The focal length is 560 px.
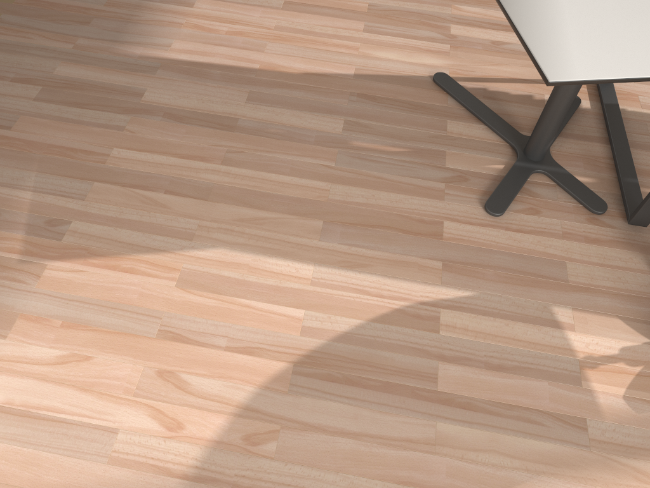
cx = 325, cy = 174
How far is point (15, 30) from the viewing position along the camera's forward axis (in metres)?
2.52

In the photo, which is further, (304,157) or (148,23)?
(148,23)

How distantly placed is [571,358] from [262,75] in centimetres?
159

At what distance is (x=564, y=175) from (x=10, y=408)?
6.39 ft

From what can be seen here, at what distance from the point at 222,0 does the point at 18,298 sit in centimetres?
168

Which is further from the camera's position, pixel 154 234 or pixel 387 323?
pixel 154 234

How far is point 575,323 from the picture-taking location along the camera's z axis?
1740 millimetres

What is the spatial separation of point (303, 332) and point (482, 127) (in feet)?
3.75

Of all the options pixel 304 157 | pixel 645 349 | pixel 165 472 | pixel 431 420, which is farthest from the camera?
pixel 304 157

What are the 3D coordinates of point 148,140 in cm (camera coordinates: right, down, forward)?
(-67, -13, 214)

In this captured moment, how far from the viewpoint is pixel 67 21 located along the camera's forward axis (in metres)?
2.59

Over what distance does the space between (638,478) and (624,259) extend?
70cm

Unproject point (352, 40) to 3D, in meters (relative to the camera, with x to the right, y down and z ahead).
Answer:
(0.13, -0.63, 2.61)

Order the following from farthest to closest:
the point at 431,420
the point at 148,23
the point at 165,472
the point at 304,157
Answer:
1. the point at 148,23
2. the point at 304,157
3. the point at 431,420
4. the point at 165,472

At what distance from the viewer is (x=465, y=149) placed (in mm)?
2195

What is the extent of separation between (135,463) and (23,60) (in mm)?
1760

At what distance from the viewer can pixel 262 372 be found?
159cm

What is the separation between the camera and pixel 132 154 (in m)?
2.09

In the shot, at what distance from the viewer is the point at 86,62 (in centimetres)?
241

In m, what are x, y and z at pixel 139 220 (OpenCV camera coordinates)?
(-0.63, 0.15, 1.90)

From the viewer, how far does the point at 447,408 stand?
1.55m

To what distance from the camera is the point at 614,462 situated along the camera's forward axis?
149 cm

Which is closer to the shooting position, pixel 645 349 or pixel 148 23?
pixel 645 349
